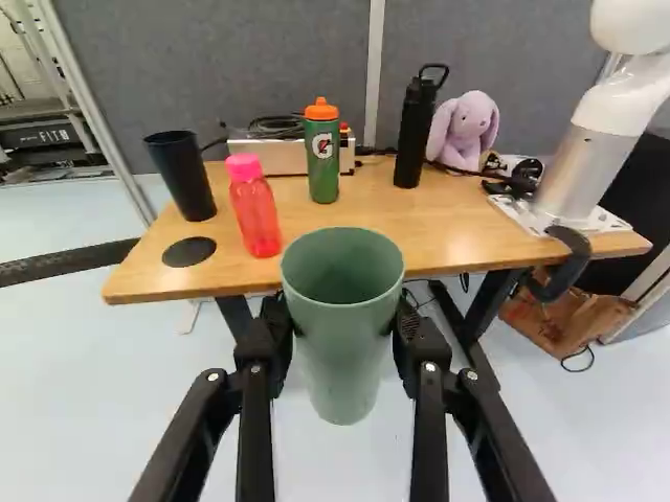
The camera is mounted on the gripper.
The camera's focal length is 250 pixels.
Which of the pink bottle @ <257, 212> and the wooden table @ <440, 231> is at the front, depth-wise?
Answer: Between the pink bottle @ <257, 212> and the wooden table @ <440, 231>, the lens is nearest to the pink bottle.
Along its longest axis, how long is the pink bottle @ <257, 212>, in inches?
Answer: The length of the pink bottle @ <257, 212> is about 6.8 inches.
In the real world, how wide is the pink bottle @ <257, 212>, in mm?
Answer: The true width of the pink bottle @ <257, 212> is 65 millimeters.
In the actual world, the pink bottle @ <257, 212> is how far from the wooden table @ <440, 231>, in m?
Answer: The Euclidean distance from the pink bottle @ <257, 212> to the wooden table @ <440, 231> measures 0.366 meters.
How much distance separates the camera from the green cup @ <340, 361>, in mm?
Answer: The green cup @ <340, 361> is at a depth of 157 millimeters.
